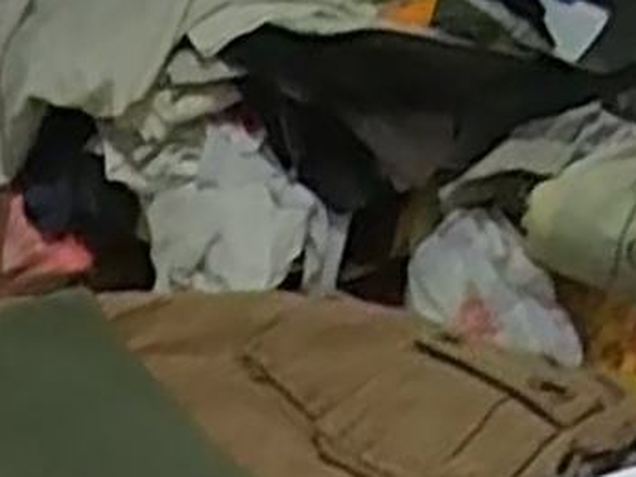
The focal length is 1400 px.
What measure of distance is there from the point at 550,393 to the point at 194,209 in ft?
3.246

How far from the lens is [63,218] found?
1880 millimetres

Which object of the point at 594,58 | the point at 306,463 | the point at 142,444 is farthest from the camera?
the point at 594,58

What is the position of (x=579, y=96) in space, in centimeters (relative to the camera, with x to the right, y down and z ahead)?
(31.7, -17.4, 175.8)

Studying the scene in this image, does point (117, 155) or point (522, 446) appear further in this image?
point (117, 155)

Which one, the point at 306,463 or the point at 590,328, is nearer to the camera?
the point at 306,463

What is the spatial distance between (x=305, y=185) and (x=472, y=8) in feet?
0.986

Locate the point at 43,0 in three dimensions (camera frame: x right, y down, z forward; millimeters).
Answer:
(-373, -324, 1877)

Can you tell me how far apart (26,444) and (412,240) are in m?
1.195

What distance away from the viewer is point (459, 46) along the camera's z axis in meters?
1.718

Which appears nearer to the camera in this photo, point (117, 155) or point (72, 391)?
point (72, 391)

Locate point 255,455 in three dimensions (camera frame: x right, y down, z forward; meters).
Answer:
(-0.034, 0.118, 0.760)

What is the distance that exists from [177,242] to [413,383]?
945mm

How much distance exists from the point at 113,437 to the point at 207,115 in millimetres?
1085

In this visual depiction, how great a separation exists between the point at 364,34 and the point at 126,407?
108.9cm

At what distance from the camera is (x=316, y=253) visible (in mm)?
1738

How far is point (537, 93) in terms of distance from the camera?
1.735 metres

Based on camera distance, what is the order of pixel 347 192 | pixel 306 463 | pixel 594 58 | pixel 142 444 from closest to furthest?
pixel 142 444 < pixel 306 463 < pixel 347 192 < pixel 594 58

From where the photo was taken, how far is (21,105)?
1.789 m

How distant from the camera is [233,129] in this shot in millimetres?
1717

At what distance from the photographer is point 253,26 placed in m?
1.678

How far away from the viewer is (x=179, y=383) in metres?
0.798

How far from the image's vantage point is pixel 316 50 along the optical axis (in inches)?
66.64
